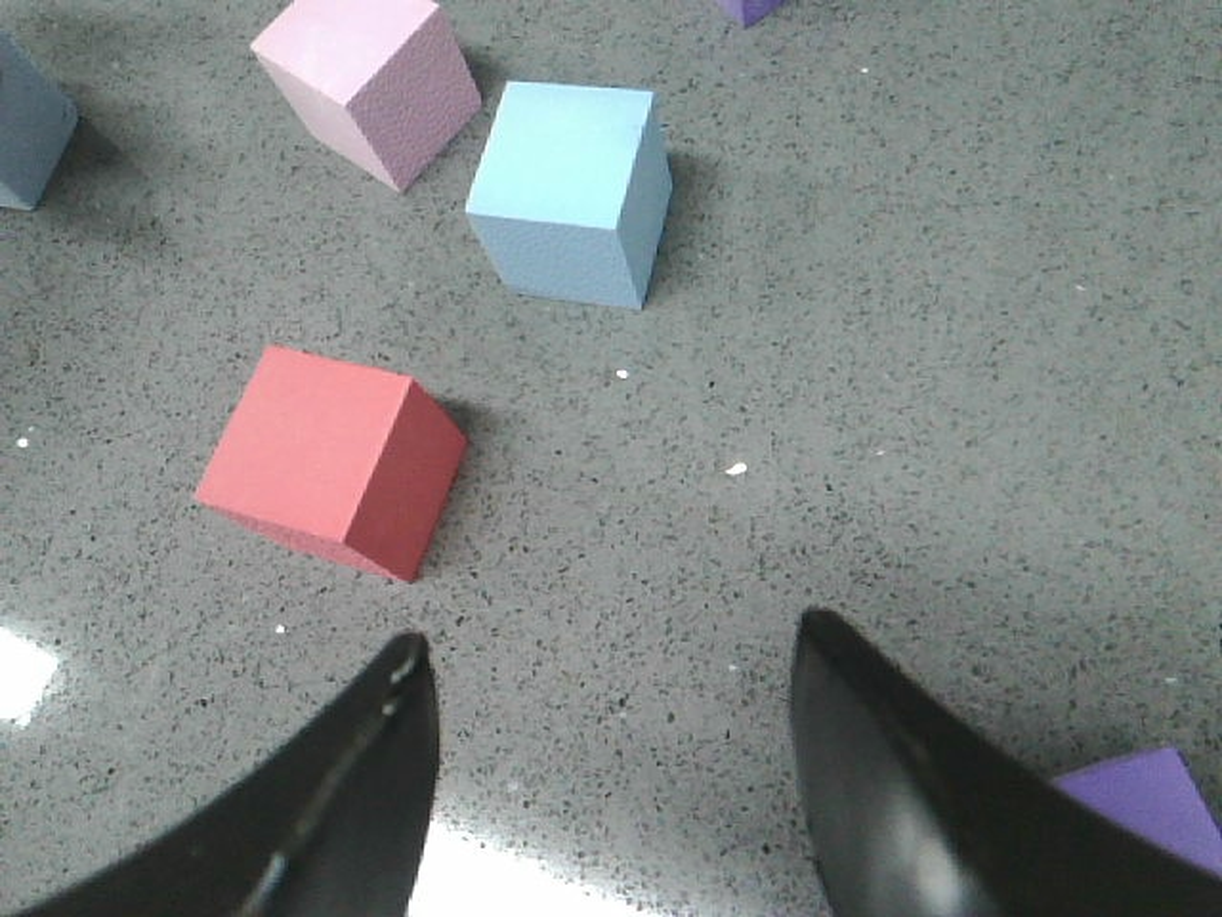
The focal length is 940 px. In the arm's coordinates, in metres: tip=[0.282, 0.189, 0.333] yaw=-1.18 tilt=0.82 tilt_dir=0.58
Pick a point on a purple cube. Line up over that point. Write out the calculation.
Purple cube: at (1142, 791)
Where the gripper would land: (766, 814)
Offset right in the picture ~ 0.098 m
Offset up in the picture ~ -0.001 m
Picture right, in the arm's axes = (cos(yaw), sin(yaw)) = (cos(-1.18), sin(-1.18)) = (0.381, -0.925)
Picture up, in the arm's axes = (-sin(yaw), cos(yaw)) = (0.925, 0.381)
Move = offset right * picture right + offset up * picture up = 0.098 * (0.381, -0.925) + (-0.001) * (0.925, 0.381) = (0.036, -0.091) m
New position = tip + move = (0.282, 0.189) + (0.036, -0.091) = (0.318, 0.098) m
Distance to move = sqrt(0.036**2 + (-0.091)**2) = 0.098 m
Lined up already (within 0.02 m)? 0.098 >= 0.02, so no
